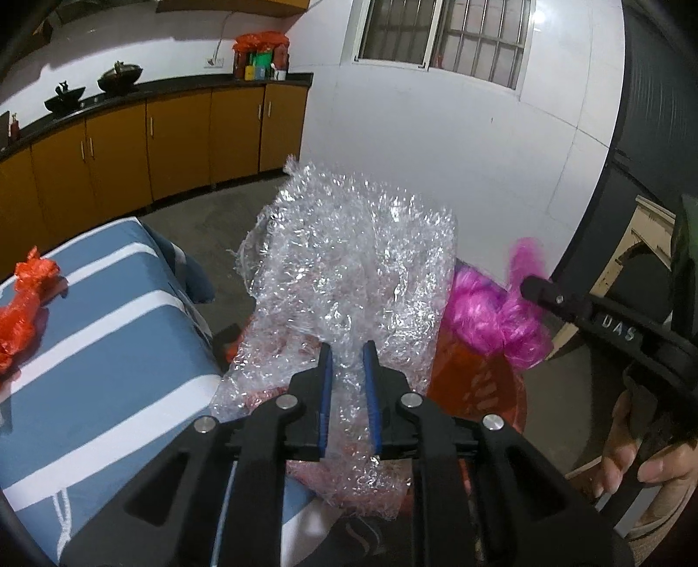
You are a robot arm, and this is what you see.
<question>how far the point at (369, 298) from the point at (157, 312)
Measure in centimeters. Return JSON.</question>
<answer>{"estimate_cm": 23.2}</answer>
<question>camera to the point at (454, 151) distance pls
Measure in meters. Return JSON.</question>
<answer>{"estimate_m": 1.174}</answer>
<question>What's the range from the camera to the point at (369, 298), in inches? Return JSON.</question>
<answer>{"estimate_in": 4.4}</answer>
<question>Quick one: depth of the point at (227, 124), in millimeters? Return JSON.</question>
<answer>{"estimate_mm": 1354}</answer>
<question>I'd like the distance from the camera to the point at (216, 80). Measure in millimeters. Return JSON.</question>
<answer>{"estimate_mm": 1443}</answer>
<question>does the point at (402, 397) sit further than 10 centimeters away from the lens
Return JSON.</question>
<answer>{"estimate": false}</answer>
